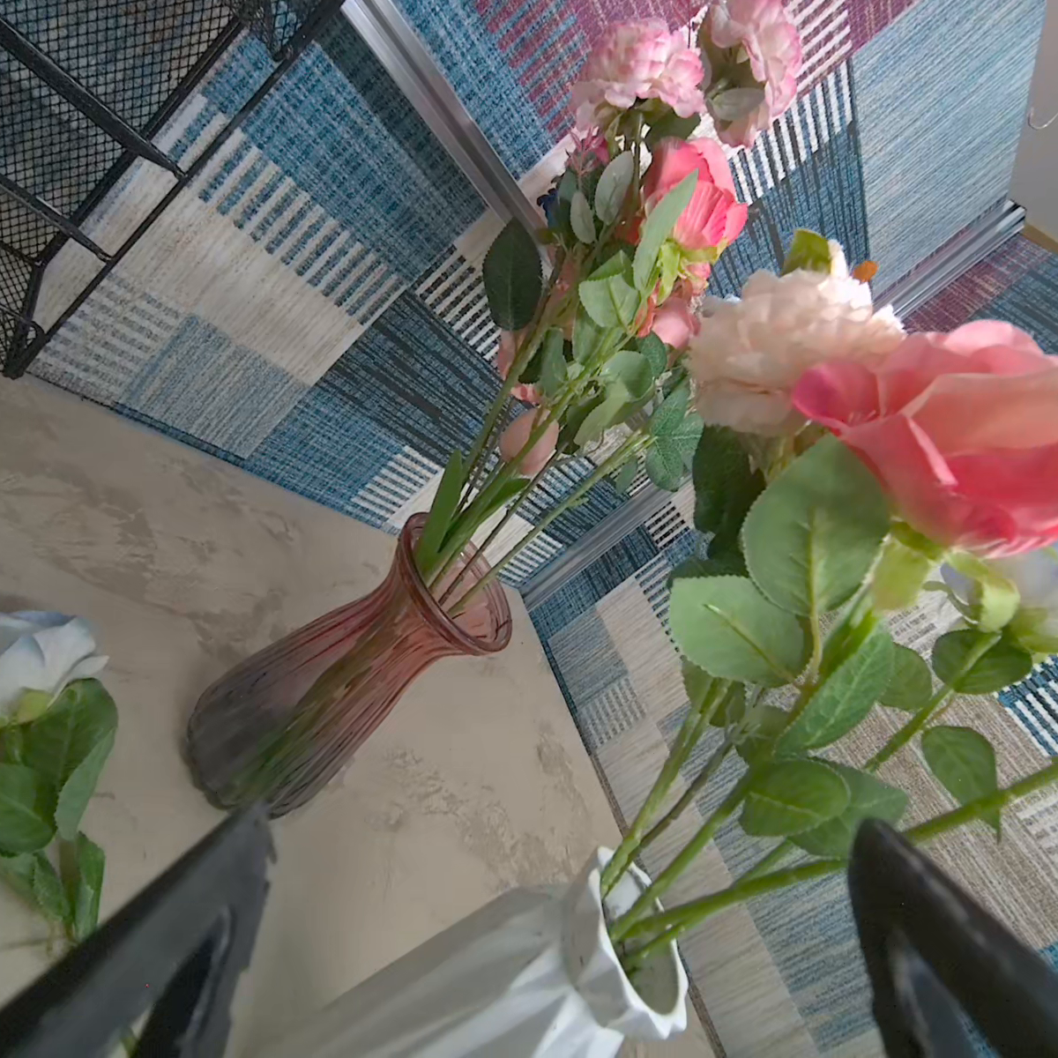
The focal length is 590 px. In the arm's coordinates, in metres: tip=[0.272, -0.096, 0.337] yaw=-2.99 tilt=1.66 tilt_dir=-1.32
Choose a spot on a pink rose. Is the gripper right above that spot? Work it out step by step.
Pink rose: at (1008, 450)
Spot straight below the gripper: below the image
Error right in the image ~ 0.033 m
Error up in the image ~ 0.058 m
Image right, in the arm's axes = (cos(yaw), sin(yaw)) = (cos(-2.99), sin(-2.99)) = (-0.989, -0.151)
Image up, in the arm's axes = (-sin(yaw), cos(yaw)) = (0.151, -0.989)
Move = error right * image right + error up * image up = 0.033 * (-0.989, -0.151) + 0.058 * (0.151, -0.989) = (-0.024, -0.062) m
New position = tip + move = (0.272, -0.096) + (-0.024, -0.062) = (0.248, -0.158) m
Distance to move = sqrt((-0.024)**2 + (-0.062)**2) = 0.066 m
Lined up (within 0.02 m)? 0.066 >= 0.02, so no
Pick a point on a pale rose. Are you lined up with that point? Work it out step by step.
Pale rose: at (643, 63)
Spot straight below the gripper: below the image
Error right in the image ~ -0.107 m
Error up in the image ~ 0.304 m
Image right, in the arm's axes = (cos(yaw), sin(yaw)) = (cos(-2.99), sin(-2.99)) = (-0.989, -0.151)
Image up, in the arm's axes = (-sin(yaw), cos(yaw)) = (0.151, -0.989)
Move = error right * image right + error up * image up = -0.107 * (-0.989, -0.151) + 0.304 * (0.151, -0.989) = (0.152, -0.284) m
New position = tip + move = (0.272, -0.096) + (0.152, -0.284) = (0.424, -0.380) m
Distance to move = sqrt(0.152**2 + (-0.284)**2) = 0.322 m
Lined up (within 0.02 m)? 0.322 >= 0.02, so no
